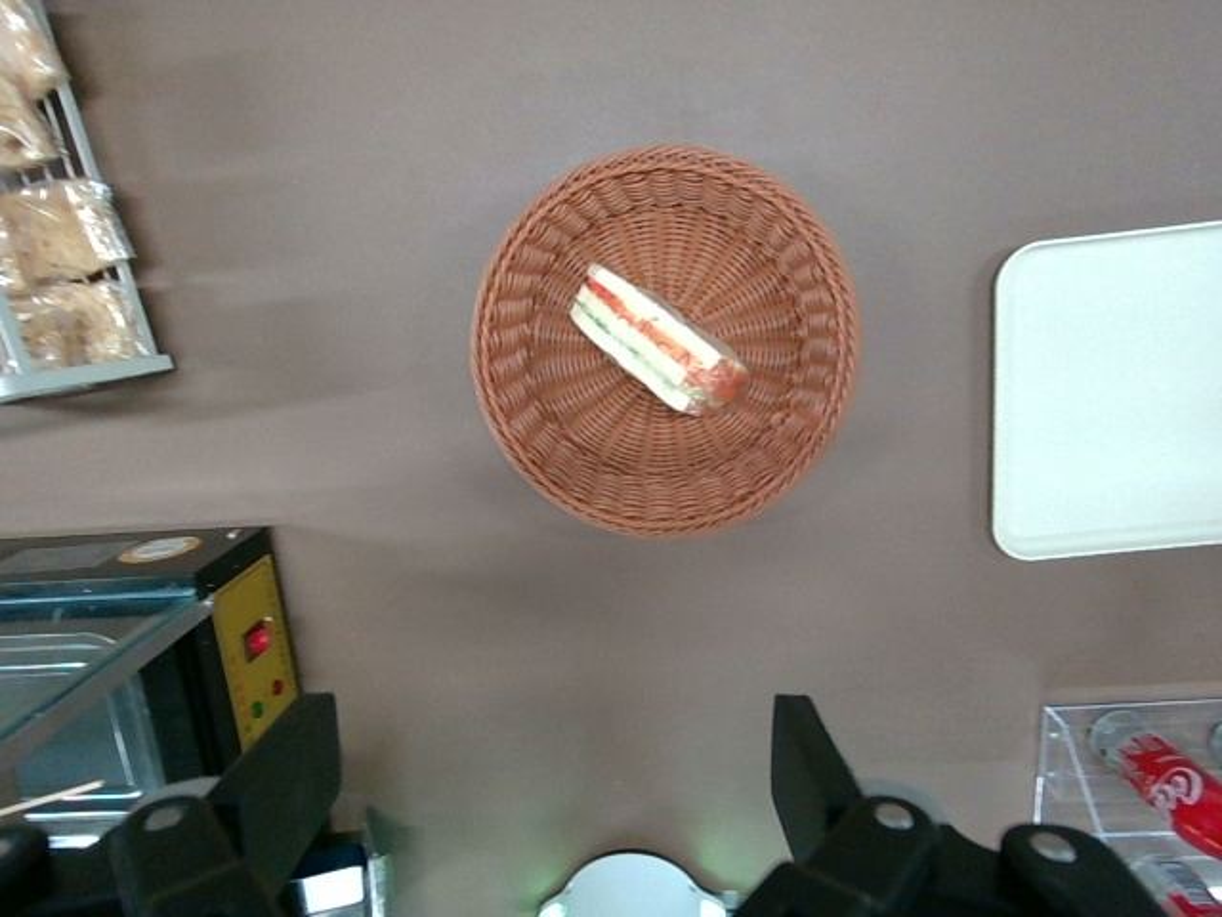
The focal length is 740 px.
**Question:** I'm wondering whether the basket is less wide than 60 cm. Yes or no?
**Answer:** Yes.

**Question:** How far apart, point to point, are the basket at pixel (684, 220) and the tray at pixel (1110, 319)? [cm]
**Answer:** Around 35.2 cm.

